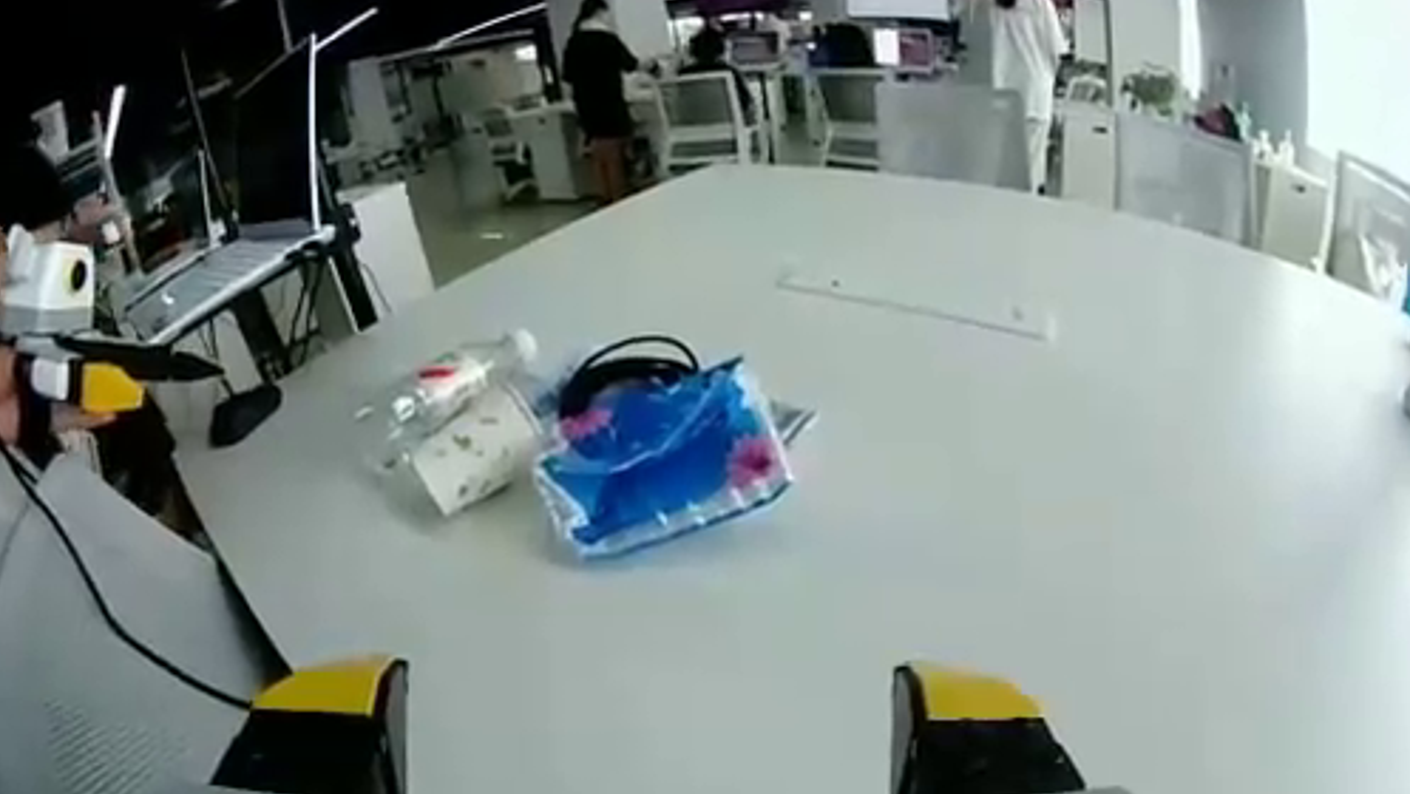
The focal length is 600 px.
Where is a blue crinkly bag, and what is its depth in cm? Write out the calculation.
Location: (653, 463)
Edge pixels: (542, 497), (771, 421)
Apparent span = sqrt((771 - 542)**2 + (497 - 421)**2) = 241 px
Physical span ~ 14.0 cm
Depth = focal length * physical span / apparent span = 600 * 14.0 / 241 = 34.9 cm
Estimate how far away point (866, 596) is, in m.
0.286
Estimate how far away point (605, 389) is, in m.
0.478
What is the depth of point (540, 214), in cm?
411.4
